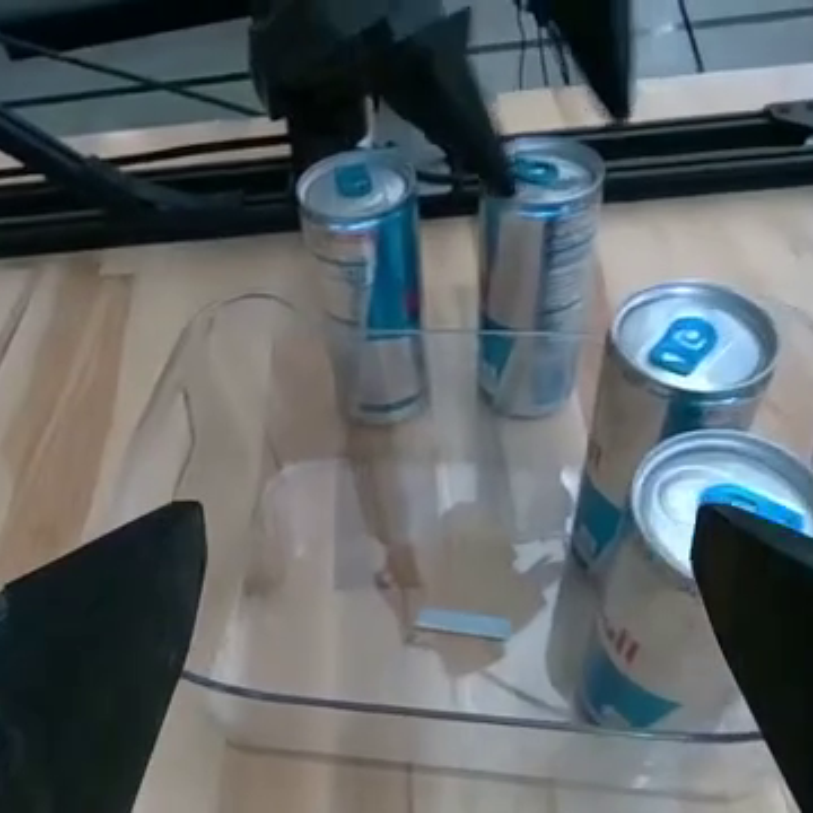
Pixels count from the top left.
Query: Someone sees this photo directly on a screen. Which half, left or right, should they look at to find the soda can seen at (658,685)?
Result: right
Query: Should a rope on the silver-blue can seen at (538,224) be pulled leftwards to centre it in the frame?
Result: yes
